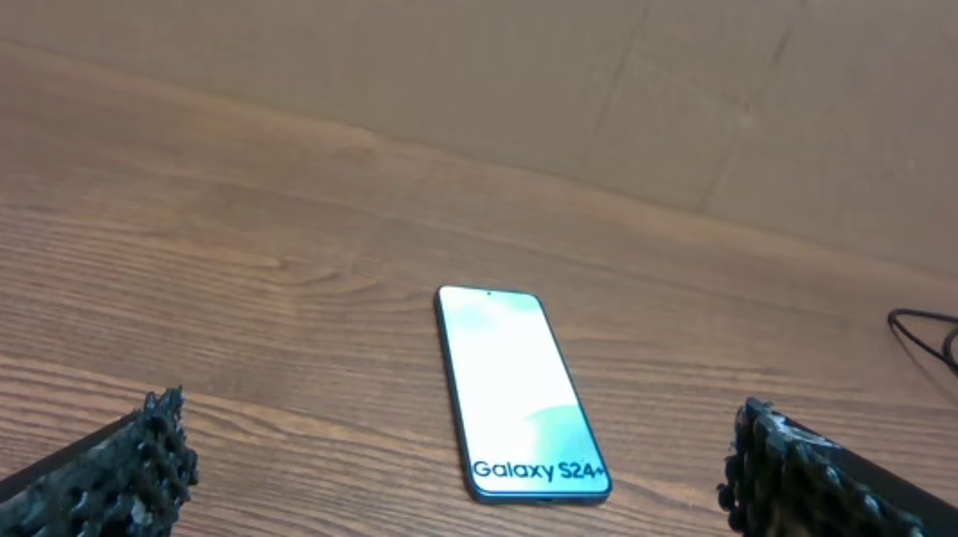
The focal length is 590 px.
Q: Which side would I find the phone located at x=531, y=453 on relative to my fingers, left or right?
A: right
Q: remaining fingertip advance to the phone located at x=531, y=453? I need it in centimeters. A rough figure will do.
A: 15cm
